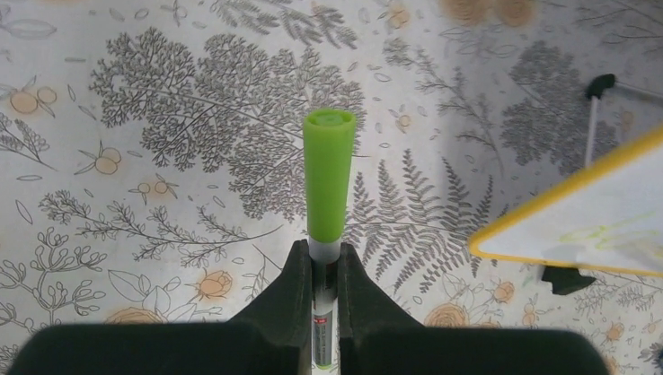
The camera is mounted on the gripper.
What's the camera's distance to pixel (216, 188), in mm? 229 millimetres from the camera.
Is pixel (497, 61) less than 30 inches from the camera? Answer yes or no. yes
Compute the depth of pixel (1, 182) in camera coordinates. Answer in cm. Close to 19.8 centimetres.
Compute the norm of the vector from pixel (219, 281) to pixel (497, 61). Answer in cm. I'd say 23.8 centimetres.
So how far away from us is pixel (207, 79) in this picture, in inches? That's 8.7 inches.
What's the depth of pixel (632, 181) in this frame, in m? The depth is 0.174 metres.
